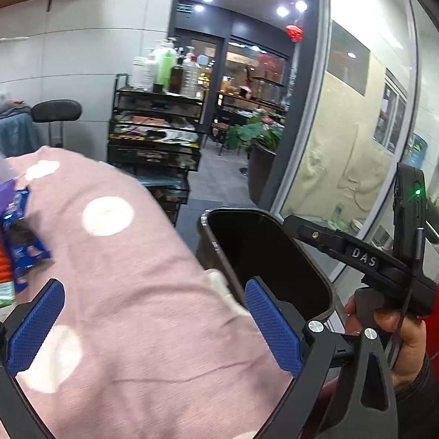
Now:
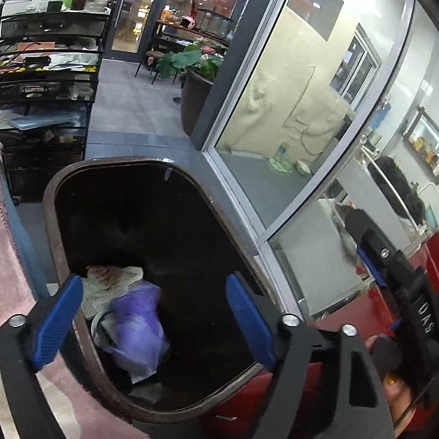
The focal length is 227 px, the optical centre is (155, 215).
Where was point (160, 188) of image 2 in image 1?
[256, 232]
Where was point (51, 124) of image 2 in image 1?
[161, 185]
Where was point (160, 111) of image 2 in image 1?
[229, 181]
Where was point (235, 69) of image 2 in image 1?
[293, 139]
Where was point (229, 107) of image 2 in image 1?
[290, 175]
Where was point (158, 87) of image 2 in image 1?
[225, 158]
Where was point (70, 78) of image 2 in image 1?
[176, 150]
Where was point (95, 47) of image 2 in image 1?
[191, 126]
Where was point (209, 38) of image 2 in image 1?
[266, 106]
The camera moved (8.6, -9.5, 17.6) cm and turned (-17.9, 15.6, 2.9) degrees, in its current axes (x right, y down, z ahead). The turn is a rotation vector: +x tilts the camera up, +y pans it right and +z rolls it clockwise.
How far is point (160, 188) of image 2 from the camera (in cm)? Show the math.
Same point in image 1: (256, 232)
Lens distortion: too large to triangulate
Depth by eye ≈ 34.4 cm
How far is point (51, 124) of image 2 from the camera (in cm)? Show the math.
Same point in image 1: (161, 185)
Lens distortion: too large to triangulate
Depth by eye ≈ 57.0 cm
